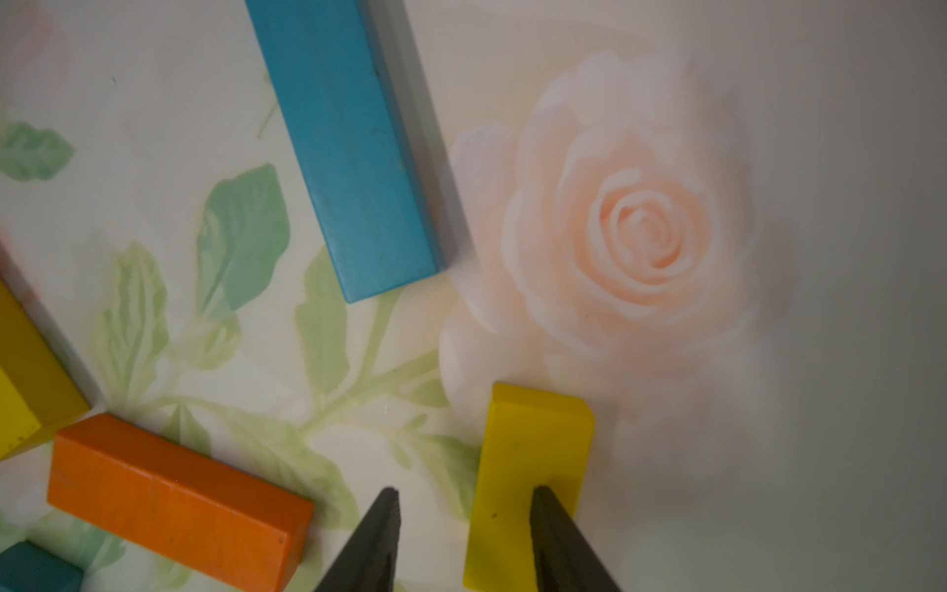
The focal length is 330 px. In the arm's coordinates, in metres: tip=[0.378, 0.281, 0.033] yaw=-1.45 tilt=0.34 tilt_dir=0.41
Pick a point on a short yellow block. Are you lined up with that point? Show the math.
Short yellow block: pixel (533, 441)
Spot straight below the gripper: (470, 481)
Error right in the picture ≈ 0.019 m
Error up in the picture ≈ 0.013 m
Picture right, in the arm's axes = (cos(yaw), sin(yaw)) = (cos(-1.45), sin(-1.45)) = (0.121, -0.993)
Picture up, in the arm's axes = (-sin(yaw), cos(yaw)) = (0.993, 0.121)
Move = error right × picture right + error up × picture up = 0.019 × (0.121, -0.993) + 0.013 × (0.993, 0.121) = (0.015, -0.017) m
New position = tip + move = (0.378, 0.281) + (0.015, -0.017) = (0.393, 0.264) m
Length of the move = √(0.015² + (-0.017)²) = 0.023 m
Lined up (within 0.02 m)? 0.023 ≥ 0.02, so no
